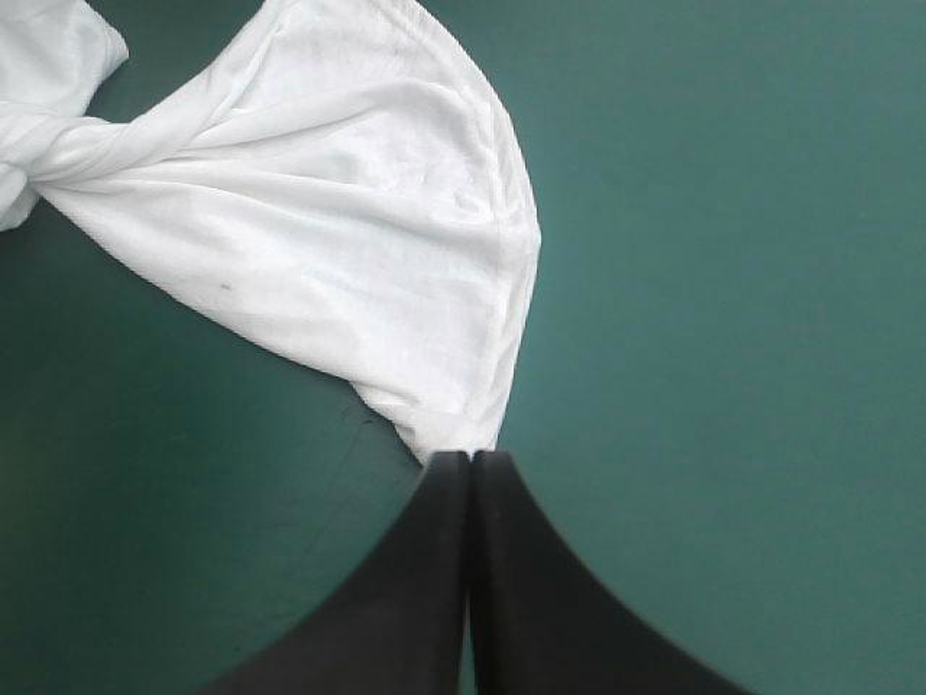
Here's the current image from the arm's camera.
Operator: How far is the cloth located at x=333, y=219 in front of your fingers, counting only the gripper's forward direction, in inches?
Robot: 12.1
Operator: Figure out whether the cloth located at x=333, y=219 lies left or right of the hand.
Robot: left
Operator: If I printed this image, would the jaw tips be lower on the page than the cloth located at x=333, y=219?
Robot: yes
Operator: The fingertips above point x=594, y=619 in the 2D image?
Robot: yes
